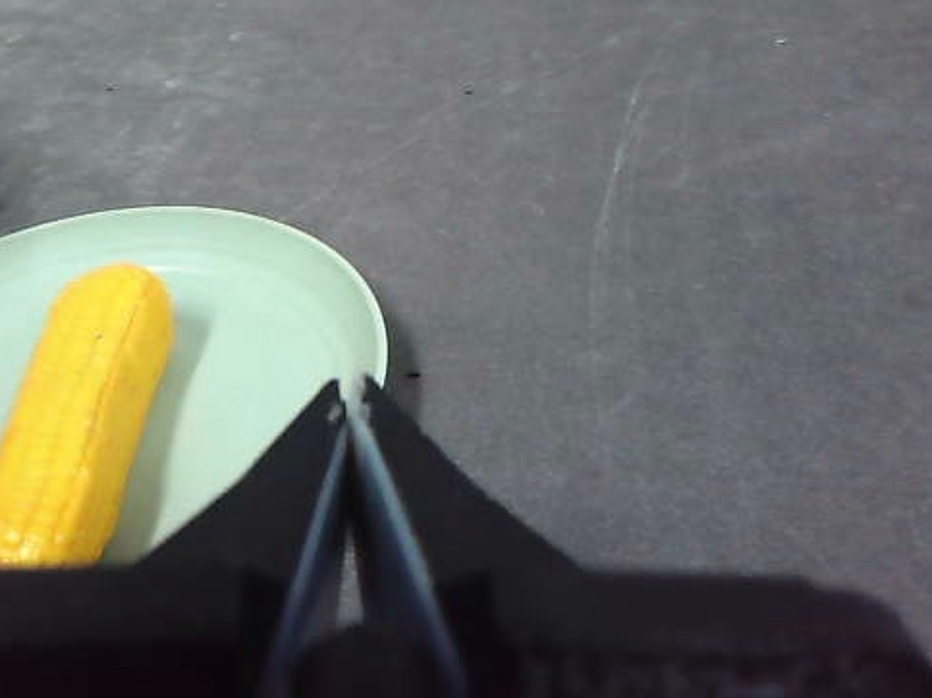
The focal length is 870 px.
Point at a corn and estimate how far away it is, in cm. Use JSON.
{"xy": [51, 500], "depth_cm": 23.1}
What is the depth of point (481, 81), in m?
0.52
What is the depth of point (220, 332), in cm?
33.4
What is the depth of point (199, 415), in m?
0.30
